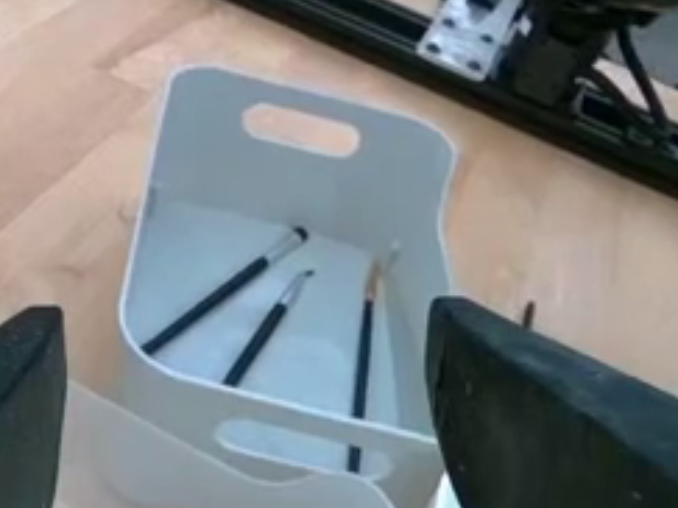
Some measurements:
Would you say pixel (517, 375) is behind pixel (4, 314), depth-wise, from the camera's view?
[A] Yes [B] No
[B]
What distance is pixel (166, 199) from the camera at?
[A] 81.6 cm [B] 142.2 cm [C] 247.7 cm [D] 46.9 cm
[D]
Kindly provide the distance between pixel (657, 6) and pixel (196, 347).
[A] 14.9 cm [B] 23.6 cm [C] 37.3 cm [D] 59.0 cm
[C]
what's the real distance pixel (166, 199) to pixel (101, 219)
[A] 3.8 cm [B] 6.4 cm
[A]
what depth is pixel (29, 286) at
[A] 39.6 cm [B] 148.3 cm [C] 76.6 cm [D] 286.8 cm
[A]
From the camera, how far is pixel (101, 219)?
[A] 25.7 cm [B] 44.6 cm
[B]
